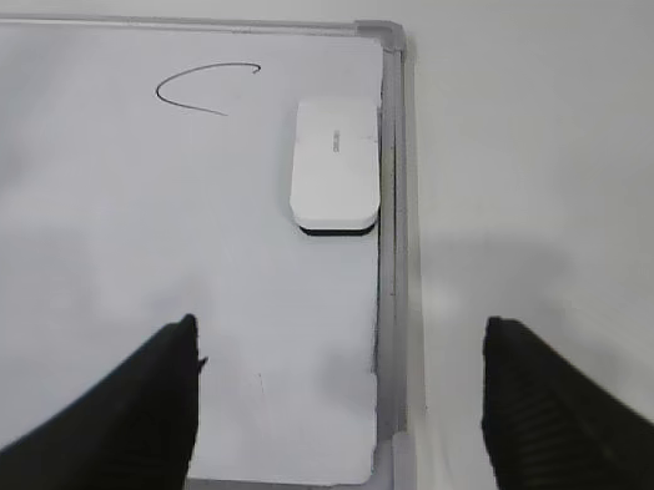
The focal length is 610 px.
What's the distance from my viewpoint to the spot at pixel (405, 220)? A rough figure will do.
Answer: It's about 45 centimeters away.
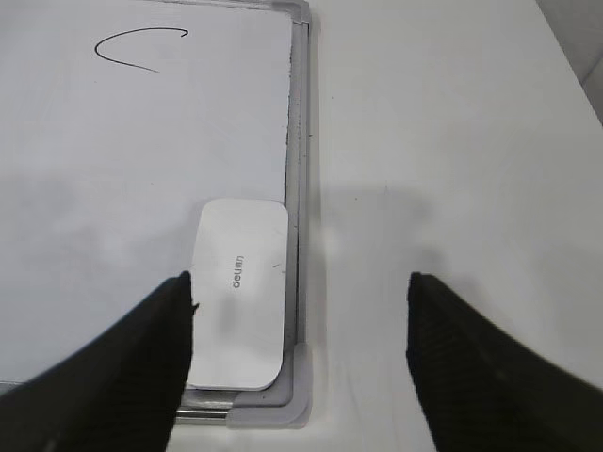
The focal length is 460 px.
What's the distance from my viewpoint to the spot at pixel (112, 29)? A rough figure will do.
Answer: It's about 49 centimeters away.
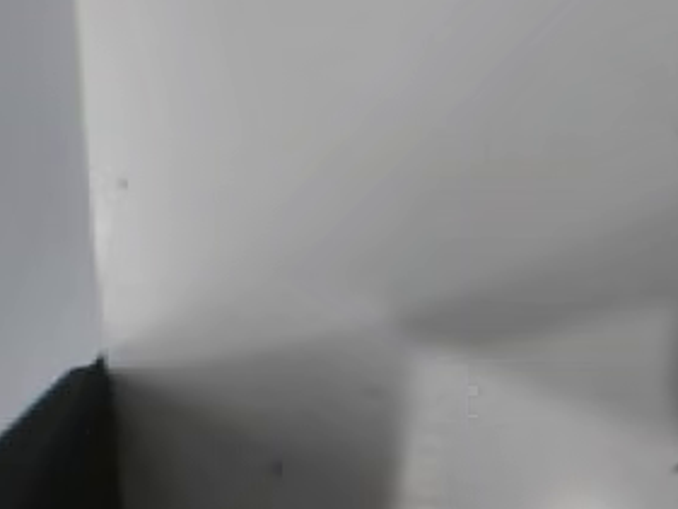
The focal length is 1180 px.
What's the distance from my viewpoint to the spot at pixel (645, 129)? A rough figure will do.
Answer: It's about 10 centimeters away.
